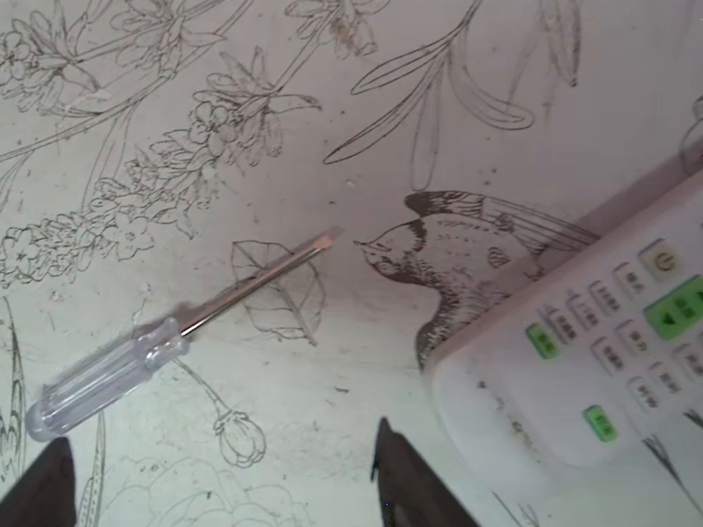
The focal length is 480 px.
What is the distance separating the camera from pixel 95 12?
184 mm

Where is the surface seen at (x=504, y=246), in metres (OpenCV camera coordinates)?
(0.056, -0.008, 0.211)

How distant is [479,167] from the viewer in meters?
0.21

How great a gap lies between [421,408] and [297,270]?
0.226ft

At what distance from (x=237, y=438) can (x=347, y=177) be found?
0.11 metres

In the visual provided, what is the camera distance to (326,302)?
8.07 inches

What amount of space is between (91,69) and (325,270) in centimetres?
13.3

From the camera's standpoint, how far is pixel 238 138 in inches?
7.71

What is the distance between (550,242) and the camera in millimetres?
213

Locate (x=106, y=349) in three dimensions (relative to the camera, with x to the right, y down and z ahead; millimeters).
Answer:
(-105, 36, 196)

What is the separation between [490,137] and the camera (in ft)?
0.68

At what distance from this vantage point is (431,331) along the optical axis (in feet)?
0.69

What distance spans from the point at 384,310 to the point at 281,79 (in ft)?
0.32

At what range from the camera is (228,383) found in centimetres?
20.3

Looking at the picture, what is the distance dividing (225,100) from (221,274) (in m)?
0.07

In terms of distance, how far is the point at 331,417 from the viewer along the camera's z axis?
0.21 metres

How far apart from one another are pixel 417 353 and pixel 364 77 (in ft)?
0.35

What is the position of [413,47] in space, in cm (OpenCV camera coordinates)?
(2.4, -8.4, 20.2)
